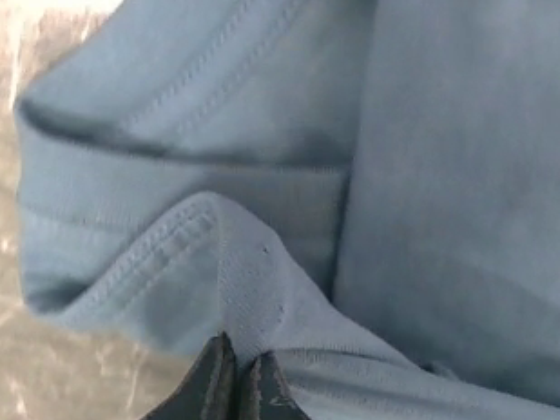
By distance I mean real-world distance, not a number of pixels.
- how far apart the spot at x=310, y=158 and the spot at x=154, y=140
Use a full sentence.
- The segment joining the spot at x=310, y=158 and the spot at x=154, y=140 has a length of 37 millimeters.
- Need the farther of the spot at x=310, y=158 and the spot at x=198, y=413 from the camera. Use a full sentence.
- Between the spot at x=198, y=413 and the spot at x=310, y=158, the one that lies farther from the camera is the spot at x=310, y=158.
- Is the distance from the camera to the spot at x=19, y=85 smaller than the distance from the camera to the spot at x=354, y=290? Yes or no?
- Yes.
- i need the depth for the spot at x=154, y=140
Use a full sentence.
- The estimated depth of the spot at x=154, y=140 from the camera is 166 millimeters.
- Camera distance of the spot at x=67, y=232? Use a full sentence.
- Along the camera's viewing axis, the spot at x=67, y=232 is 174 millimeters out.
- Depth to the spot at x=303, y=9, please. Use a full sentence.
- The camera is separated from the spot at x=303, y=9 by 151 millimeters.
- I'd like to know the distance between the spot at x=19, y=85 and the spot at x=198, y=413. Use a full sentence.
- A straight line from the spot at x=19, y=85 to the spot at x=198, y=413 would be 96 millimeters long.
